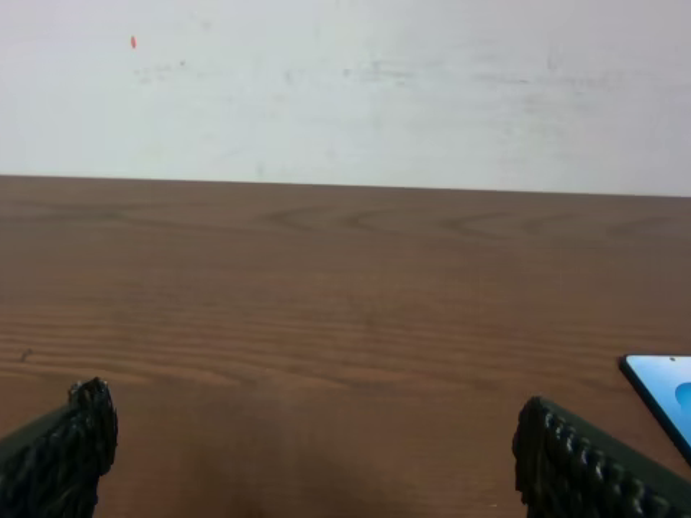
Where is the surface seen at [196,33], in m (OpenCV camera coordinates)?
(-0.168, -0.254, 0.515)

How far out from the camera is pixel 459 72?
1.810ft

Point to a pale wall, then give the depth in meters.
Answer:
(313,87), 0.550 meters

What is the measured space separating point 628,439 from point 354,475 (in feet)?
0.57

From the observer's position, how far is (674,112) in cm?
59.0

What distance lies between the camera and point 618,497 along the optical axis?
0.07m

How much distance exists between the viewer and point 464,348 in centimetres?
36.2

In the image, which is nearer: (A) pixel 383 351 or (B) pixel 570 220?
(A) pixel 383 351

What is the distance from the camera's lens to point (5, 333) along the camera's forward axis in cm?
33.7

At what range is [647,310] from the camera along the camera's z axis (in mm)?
423

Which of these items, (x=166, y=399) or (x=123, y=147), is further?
(x=123, y=147)

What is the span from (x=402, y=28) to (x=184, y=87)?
25.9cm

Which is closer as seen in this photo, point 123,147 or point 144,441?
point 144,441

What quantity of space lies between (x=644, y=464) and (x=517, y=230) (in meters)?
0.49

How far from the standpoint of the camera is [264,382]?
1.042 ft

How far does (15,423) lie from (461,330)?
317 millimetres

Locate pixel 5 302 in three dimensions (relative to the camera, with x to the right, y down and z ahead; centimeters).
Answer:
(-28.2, 3.6, 36.6)

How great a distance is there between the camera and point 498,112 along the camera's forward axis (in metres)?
0.58
